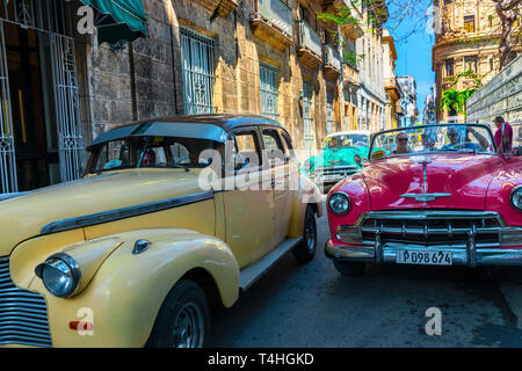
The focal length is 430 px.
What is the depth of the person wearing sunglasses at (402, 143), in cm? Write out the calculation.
Edge pixels: (401, 132), (401, 154)
Actual size ≈ 25.9 cm
Size in the image = 154 - 132 = 22 px
Distance from the camera = focal length × actual size / size in the image = 430 × 25.9 / 22 = 506.2 cm
